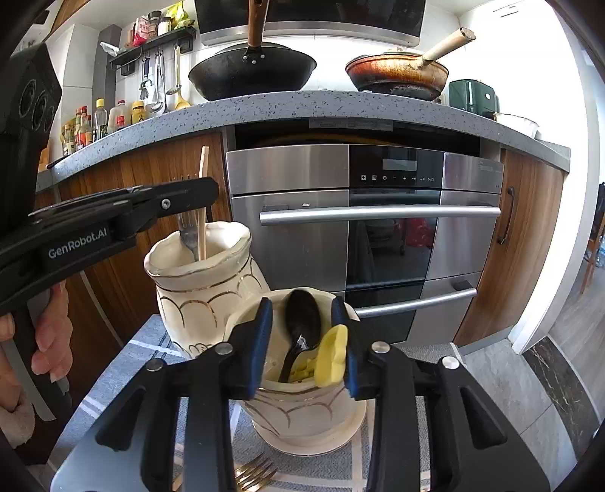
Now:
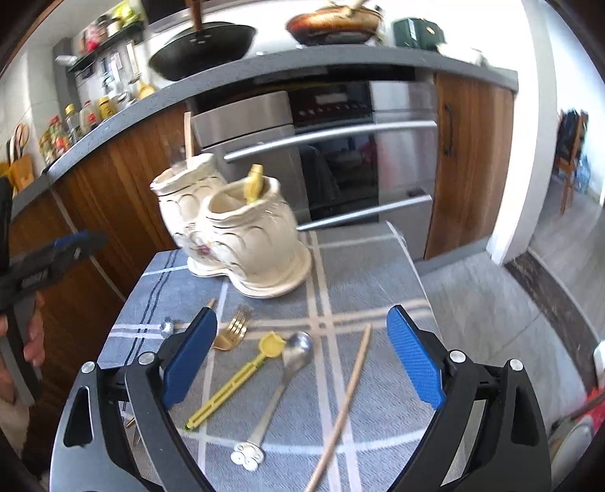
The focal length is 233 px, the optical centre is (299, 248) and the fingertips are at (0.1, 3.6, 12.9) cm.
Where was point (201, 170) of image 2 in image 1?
[226, 266]
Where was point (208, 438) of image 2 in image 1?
out of view
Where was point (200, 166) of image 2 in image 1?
[225, 260]
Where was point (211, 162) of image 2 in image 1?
[244, 250]
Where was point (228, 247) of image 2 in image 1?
[262, 417]
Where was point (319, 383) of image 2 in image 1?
out of view
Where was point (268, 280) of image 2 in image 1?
[306, 441]
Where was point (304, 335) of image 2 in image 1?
out of view
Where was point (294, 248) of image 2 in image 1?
[350, 411]
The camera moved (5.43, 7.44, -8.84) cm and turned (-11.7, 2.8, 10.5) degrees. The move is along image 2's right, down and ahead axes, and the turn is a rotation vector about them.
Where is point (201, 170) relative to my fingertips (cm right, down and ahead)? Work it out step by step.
Match in image 1: (226, 266)
Lens distortion: too large to triangulate
Estimated depth ≈ 22.4 cm
Right of the camera ≈ -10.5 cm
Down from the camera ≈ -8.3 cm
Offset = (right, down, depth) - fingertips = (-10.5, -8.3, 22.4) - (0.1, 3.6, 12.9) = (-10.6, -11.9, 9.5) cm
Between the fingers? no
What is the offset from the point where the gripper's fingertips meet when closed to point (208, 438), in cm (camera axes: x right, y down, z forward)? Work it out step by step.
Match in image 1: out of view, so can't triangulate
Estimated depth ≈ 14.3 cm
Right of the camera ≈ -8.1 cm
Down from the camera ≈ 17.0 cm
Offset = (right, down, depth) - fingertips = (-8.1, 17.0, 14.3) - (0.1, 3.6, 12.9) = (-8.2, 13.4, 1.4) cm
Between the fingers? no
